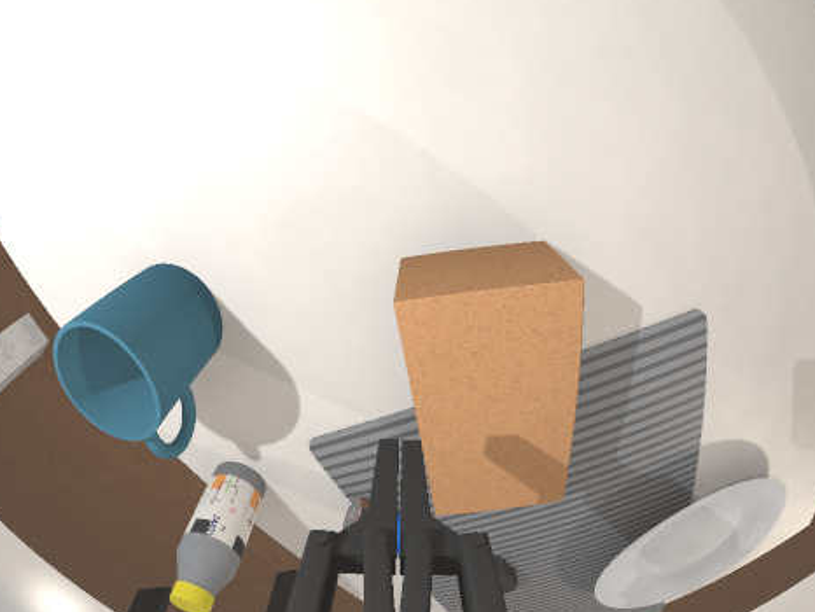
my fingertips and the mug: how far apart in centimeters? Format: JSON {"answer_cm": 13.1}
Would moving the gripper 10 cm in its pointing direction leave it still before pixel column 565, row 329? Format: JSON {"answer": false}
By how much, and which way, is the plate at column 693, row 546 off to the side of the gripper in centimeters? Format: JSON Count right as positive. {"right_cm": 35.0}
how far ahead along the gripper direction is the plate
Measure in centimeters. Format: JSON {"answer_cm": 8.2}
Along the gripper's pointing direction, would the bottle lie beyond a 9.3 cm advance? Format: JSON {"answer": false}
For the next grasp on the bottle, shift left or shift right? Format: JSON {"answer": "left"}
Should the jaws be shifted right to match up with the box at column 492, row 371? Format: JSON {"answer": true}
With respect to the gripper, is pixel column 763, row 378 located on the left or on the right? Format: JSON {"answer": "right"}
